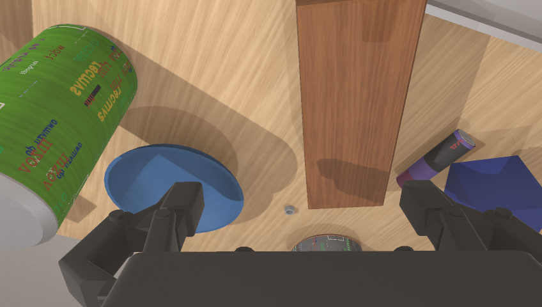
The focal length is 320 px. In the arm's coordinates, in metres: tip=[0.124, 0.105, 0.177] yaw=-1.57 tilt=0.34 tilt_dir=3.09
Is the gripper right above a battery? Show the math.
Battery: at (438, 158)
Where the gripper would land: (293, 53)
Offset right in the picture ≈ 0.117 m
Offset up in the picture ≈ -0.081 m
Picture right, in the arm's axes = (cos(yaw), sin(yaw)) = (cos(-1.57), sin(-1.57)) = (0.001, -1.000)
Picture up, in the arm's axes = (-sin(yaw), cos(yaw)) = (1.000, 0.001)
Move = offset right × picture right + offset up × picture up = 0.117 × (0.001, -1.000) + (-0.081) × (1.000, 0.001) = (-0.081, -0.117) m
New position = tip + move = (0.124, 0.105) + (-0.081, -0.117) = (0.043, -0.012) m
Length of the move = √((-0.081)² + (-0.117)²) = 0.142 m
Lined up (within 0.02 m)? 0.142 ≥ 0.02, so no
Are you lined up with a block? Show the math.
Block: at (353, 94)
Where the gripper would land: (293, 53)
Offset right in the picture ≈ 0.028 m
Offset up in the picture ≈ 0.008 m, ignoring height (the point only appears below the landing spot because of the viewpoint)
Picture right, in the arm's axes = (cos(yaw), sin(yaw)) = (cos(-1.57), sin(-1.57)) = (0.001, -1.000)
Picture up, in the arm's axes = (-sin(yaw), cos(yaw)) = (1.000, 0.001)
Move = offset right × picture right + offset up × picture up = 0.028 × (0.001, -1.000) + 0.008 × (1.000, 0.001) = (0.008, -0.028) m
New position = tip + move = (0.124, 0.105) + (0.008, -0.028) = (0.132, 0.077) m
Length of the move = √(0.008² + (-0.028)²) = 0.029 m
Lined up (within 0.02 m)? 0.029 ≥ 0.02, so no
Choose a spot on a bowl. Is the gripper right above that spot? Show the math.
Bowl: at (164, 168)
Where the gripper would land: (293, 53)
Offset right in the picture ≈ -0.112 m
Offset up in the picture ≈ -0.108 m
Picture right, in the arm's axes = (cos(yaw), sin(yaw)) = (cos(-1.57), sin(-1.57)) = (0.001, -1.000)
Picture up, in the arm's axes = (-sin(yaw), cos(yaw)) = (1.000, 0.001)
Move = offset right × picture right + offset up × picture up = -0.112 × (0.001, -1.000) + (-0.108) × (1.000, 0.001) = (-0.108, 0.112) m
New position = tip + move = (0.124, 0.105) + (-0.108, 0.112) = (0.016, 0.217) m
Length of the move = √((-0.108)² + 0.112²) = 0.156 m
Lined up (within 0.02 m)? 0.156 ≥ 0.02, so no
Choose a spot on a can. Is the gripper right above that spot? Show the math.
Can: at (55, 126)
Where the gripper would land: (293, 53)
Offset right in the picture ≈ -0.113 m
Offset up in the picture ≈ 0.007 m, ignoring height (the point only appears below the landing spot because of the viewpoint)
Picture right, in the arm's axes = (cos(yaw), sin(yaw)) = (cos(-1.57), sin(-1.57)) = (0.001, -1.000)
Picture up, in the arm's axes = (-sin(yaw), cos(yaw)) = (1.000, 0.001)
Move = offset right × picture right + offset up × picture up = -0.113 × (0.001, -1.000) + 0.007 × (1.000, 0.001) = (0.007, 0.113) m
New position = tip + move = (0.124, 0.105) + (0.007, 0.113) = (0.131, 0.218) m
Length of the move = √(0.007² + 0.113²) = 0.113 m
Lined up (within 0.02 m)? 0.113 ≥ 0.02, so no
